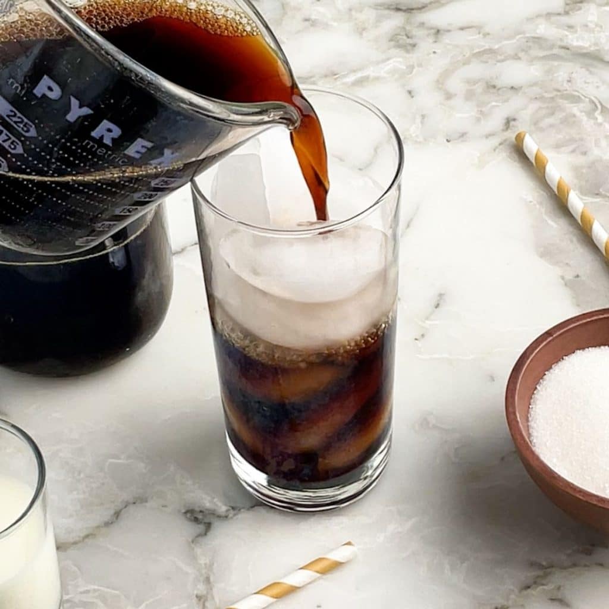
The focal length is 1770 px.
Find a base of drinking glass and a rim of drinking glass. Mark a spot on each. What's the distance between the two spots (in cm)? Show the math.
Base of drinking glass: pixel (310, 489), depth ≈ 68.5 cm
Rim of drinking glass: pixel (331, 223), depth ≈ 60.5 cm
Offset across the image ≈ 10.0 cm
Depth offset = 68.5 - 60.5 = 8.0 cm
Total distance = sqrt(offset across the image^2 + depth offset^2) = sqrt(10.0^2 + 8.0^2) = 12.8 cm
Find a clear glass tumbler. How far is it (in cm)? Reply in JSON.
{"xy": [305, 307], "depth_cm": 62.0}
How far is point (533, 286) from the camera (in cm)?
77.8
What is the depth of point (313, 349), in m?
0.634
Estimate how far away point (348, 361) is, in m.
0.643
